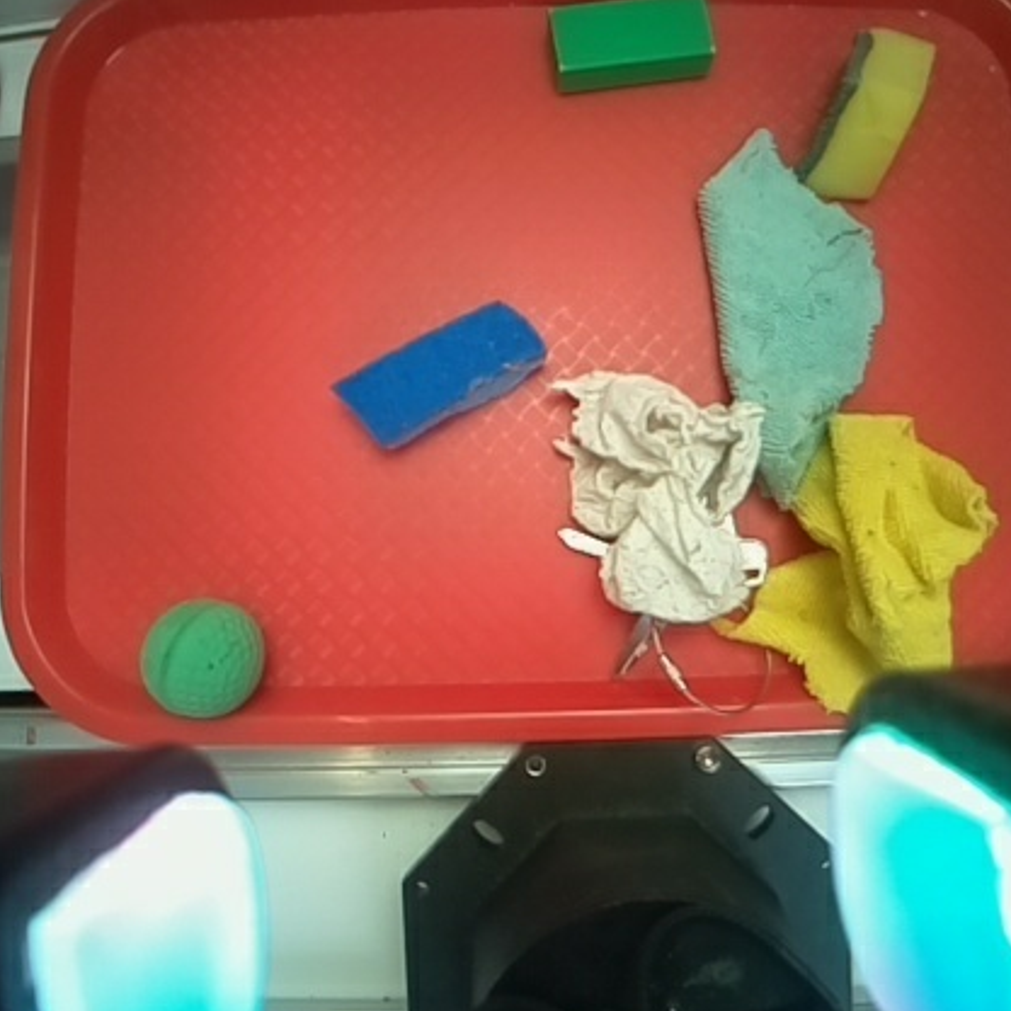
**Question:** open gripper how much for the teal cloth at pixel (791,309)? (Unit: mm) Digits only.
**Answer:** 61

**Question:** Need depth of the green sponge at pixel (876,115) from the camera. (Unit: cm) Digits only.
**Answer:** 26.9

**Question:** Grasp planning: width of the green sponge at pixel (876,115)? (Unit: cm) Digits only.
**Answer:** 2.5

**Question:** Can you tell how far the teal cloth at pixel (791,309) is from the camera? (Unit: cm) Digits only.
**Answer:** 28.8

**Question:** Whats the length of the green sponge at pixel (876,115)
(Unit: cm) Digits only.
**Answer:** 6.2

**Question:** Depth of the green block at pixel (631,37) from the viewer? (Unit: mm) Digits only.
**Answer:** 295

